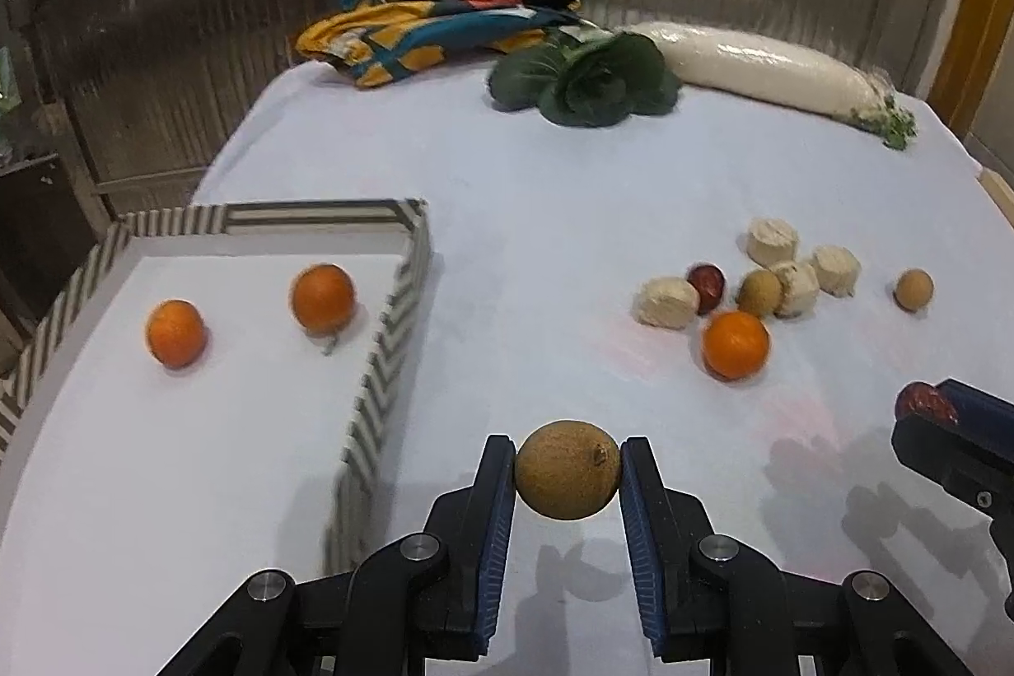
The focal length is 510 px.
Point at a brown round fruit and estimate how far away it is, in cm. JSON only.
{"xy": [568, 466], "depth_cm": 11.0}
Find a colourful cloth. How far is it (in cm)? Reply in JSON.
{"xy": [445, 6], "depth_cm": 42.6}
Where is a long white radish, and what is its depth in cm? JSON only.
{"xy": [751, 65], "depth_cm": 43.1}
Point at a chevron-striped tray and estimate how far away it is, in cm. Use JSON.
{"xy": [193, 451], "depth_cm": 17.8}
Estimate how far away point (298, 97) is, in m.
0.424
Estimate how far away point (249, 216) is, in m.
0.245
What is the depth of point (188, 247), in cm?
25.5
